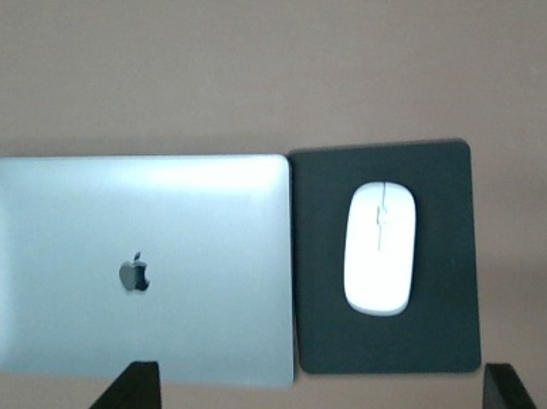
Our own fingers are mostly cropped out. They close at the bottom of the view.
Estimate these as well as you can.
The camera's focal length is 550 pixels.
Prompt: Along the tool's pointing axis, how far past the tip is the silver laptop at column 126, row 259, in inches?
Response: Approx. 13.4 in.

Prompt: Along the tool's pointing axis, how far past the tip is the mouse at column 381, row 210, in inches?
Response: Approx. 12.0 in.

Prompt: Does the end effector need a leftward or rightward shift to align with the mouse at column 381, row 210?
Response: Right.

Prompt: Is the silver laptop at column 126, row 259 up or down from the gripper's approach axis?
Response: Down.

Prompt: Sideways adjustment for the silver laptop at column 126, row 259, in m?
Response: 0.203 m left.

